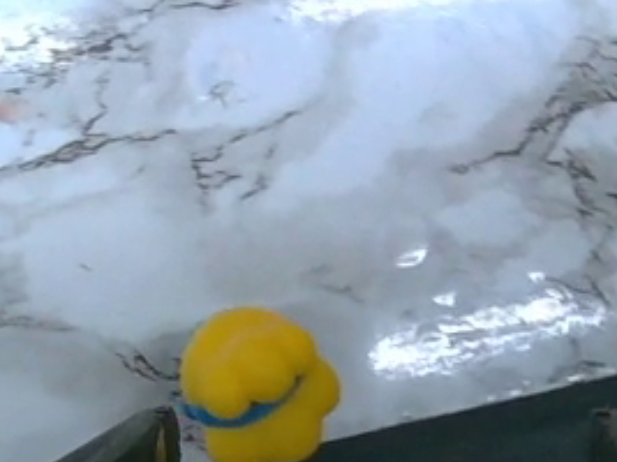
(1) More than 0.29 m between the camera and the spot at pixel (290, 373)? (Y/N)
Solution: N
(2) Let me check the distance from the spot at pixel (615, 35) to the spot at pixel (290, 373).
Solution: About 0.127 m apart.
(3) Report the depth value at the spot at pixel (310, 125).
Solution: The depth is 0.219 m.
